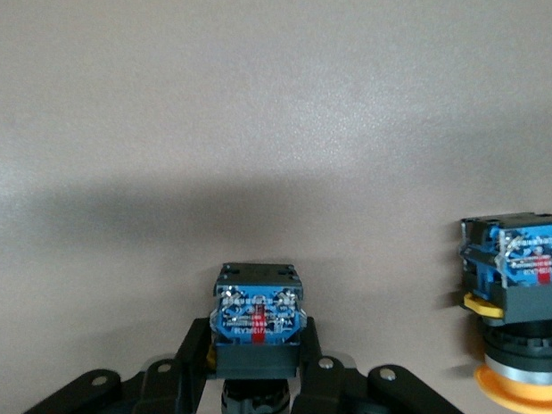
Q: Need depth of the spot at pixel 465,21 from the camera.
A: 5.6 inches
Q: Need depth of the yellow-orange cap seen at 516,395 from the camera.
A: 5.4 inches
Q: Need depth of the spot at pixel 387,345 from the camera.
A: 6.2 inches
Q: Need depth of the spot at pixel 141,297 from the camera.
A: 6.0 inches
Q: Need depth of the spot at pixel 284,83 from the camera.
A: 5.7 inches
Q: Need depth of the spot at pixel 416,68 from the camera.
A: 5.7 inches
